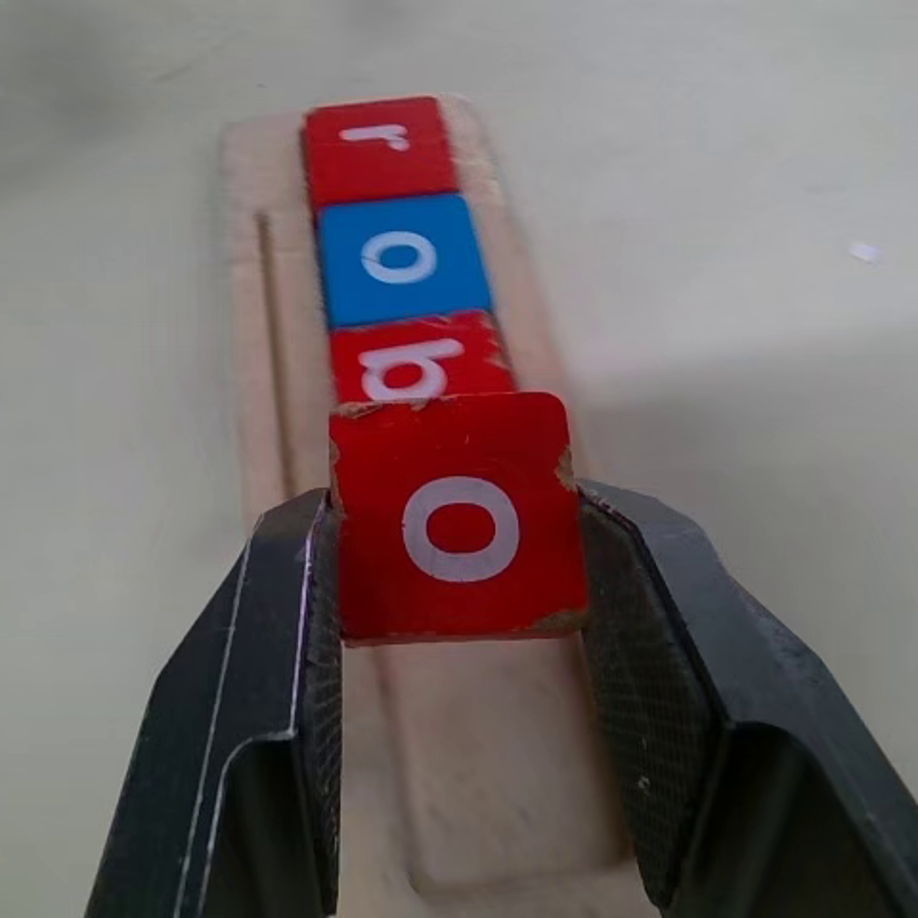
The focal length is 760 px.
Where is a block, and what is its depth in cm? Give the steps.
Position in the image: (402, 259)
Opposite edges: (323, 269), (479, 248)
Size in the image = sqrt((479 - 323)^2 + (269 - 248)^2) = 157 px
Actual size ≈ 3.1 cm
Depth = focal length * actual size / size in the image = 760 * 3.1 / 157 = 15.0 cm
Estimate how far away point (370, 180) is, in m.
0.16
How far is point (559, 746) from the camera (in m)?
0.11
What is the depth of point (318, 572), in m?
0.08
